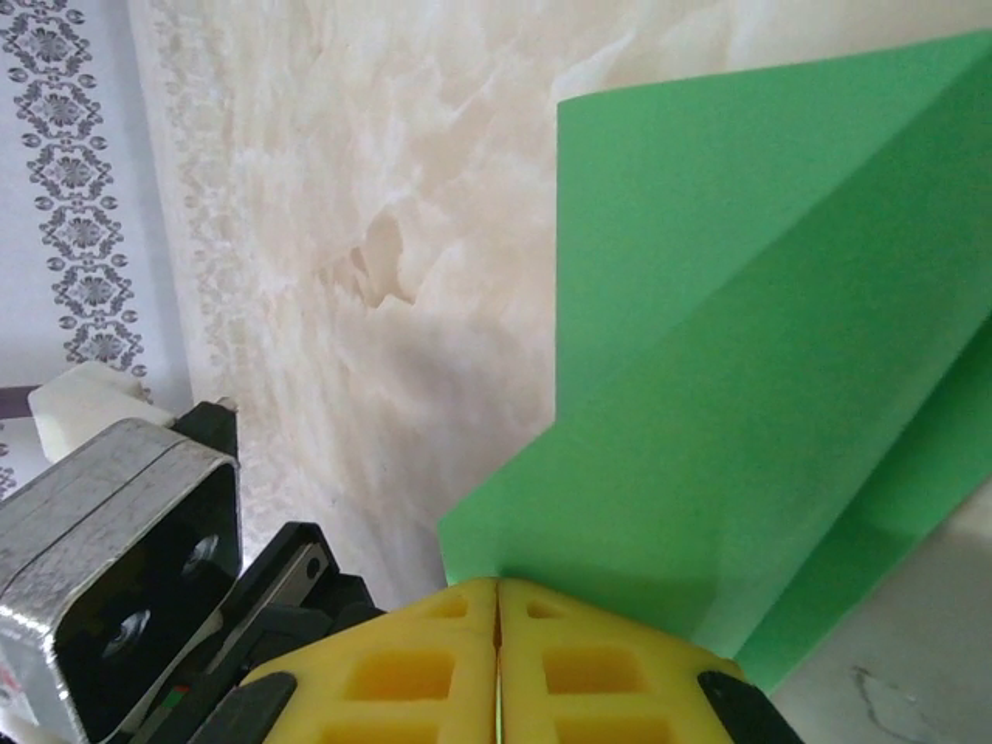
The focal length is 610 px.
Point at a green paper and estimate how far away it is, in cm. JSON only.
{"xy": [704, 192], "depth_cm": 8.1}
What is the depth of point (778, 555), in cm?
6.8
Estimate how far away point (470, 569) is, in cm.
9.5
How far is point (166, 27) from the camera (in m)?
0.417
